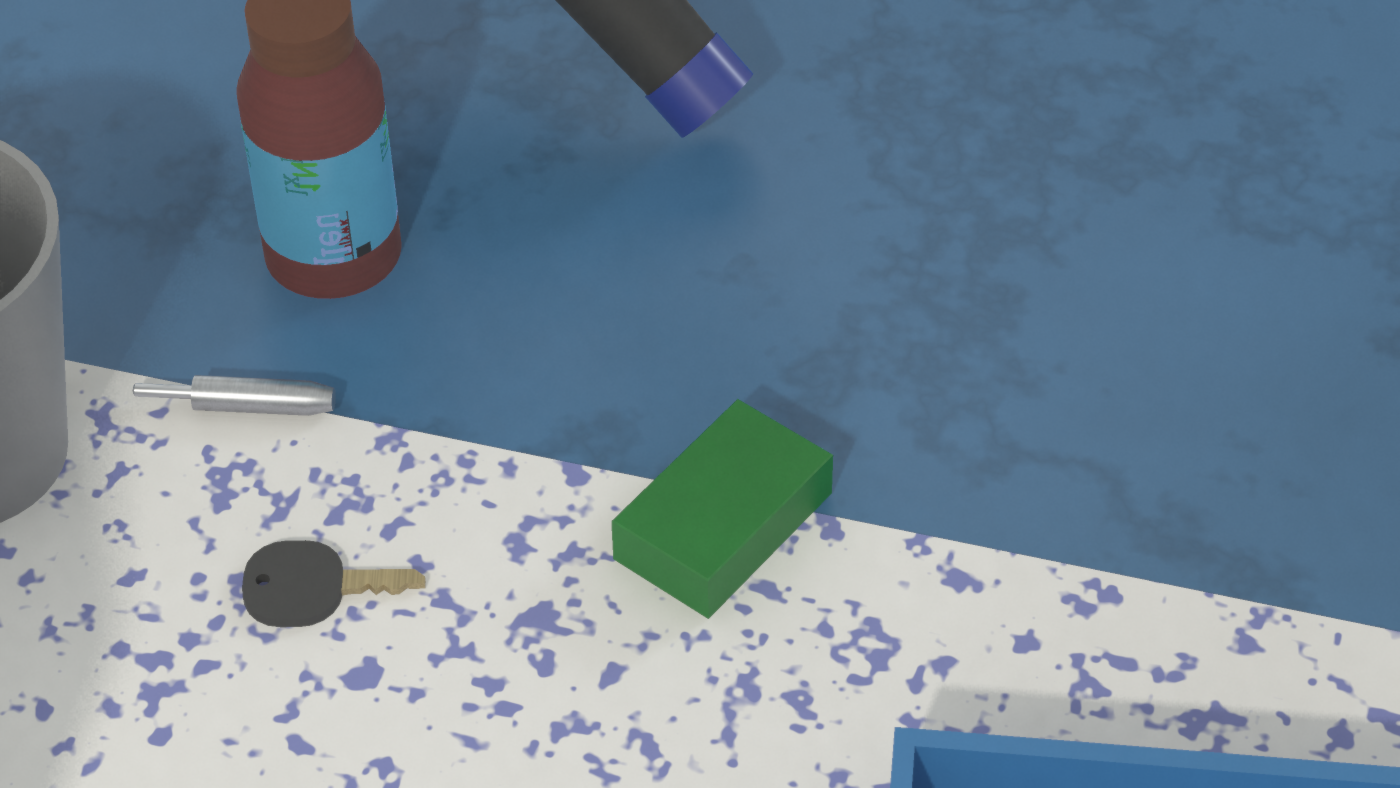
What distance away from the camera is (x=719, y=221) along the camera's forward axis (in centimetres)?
94.3

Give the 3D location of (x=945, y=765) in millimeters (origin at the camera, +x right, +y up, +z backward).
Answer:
(62, -95, -777)

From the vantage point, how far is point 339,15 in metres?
0.861

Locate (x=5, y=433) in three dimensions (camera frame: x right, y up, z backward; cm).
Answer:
(-19.0, -1.1, -83.6)

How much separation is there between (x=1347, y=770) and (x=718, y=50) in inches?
12.11

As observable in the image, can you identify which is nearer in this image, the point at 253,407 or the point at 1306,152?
the point at 253,407

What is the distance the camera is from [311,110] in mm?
869

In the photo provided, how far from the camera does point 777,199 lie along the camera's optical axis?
0.949 meters

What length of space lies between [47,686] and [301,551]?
0.258ft

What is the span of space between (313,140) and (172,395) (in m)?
0.086

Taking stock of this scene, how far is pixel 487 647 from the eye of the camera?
836 mm

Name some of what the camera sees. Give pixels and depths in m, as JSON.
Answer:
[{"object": "block", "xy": [722, 508], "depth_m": 0.844}, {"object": "plug", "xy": [247, 395], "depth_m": 0.885}]

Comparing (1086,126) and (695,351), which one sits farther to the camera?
(1086,126)

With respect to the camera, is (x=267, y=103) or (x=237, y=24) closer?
(x=267, y=103)

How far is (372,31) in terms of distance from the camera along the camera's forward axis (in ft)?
3.287

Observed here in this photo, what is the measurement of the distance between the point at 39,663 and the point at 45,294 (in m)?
0.102

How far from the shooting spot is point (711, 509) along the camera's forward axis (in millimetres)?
844

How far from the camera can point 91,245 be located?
3.081 feet
